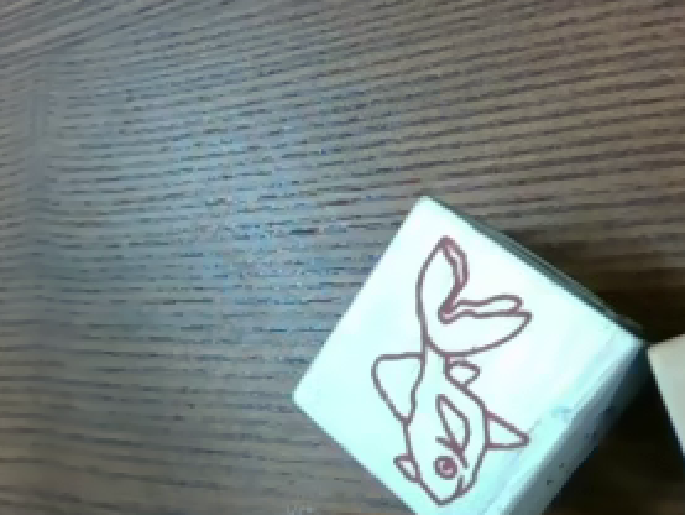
- how far apart the point at [377, 77] and the fish cube @ [468, 370]
(a) 19 millimeters
(b) 60 millimeters
(c) 11 millimeters
(d) 34 millimeters
- b
- At what distance from the camera does the fish cube @ [468, 370] appear?
(a) 266 millimeters
(b) 153 millimeters
(c) 88 millimeters
- c
- What's the depth to the point at [184, 389]?
(a) 19 millimeters
(b) 74 millimeters
(c) 38 millimeters
(d) 143 millimeters
- d
- Give the depth of the point at [367, 199] relative to the camera.
(a) 69 millimeters
(b) 130 millimeters
- b
- How far is the point at [377, 77] from where the picture was taken?
(a) 91 millimeters
(b) 191 millimeters
(c) 131 millimeters
- c
- What distance separates the point at [258, 229] from the camera?
(a) 73 millimeters
(b) 139 millimeters
- b
- Camera-to-point at [134, 261] range?
(a) 75 millimeters
(b) 152 millimeters
- b
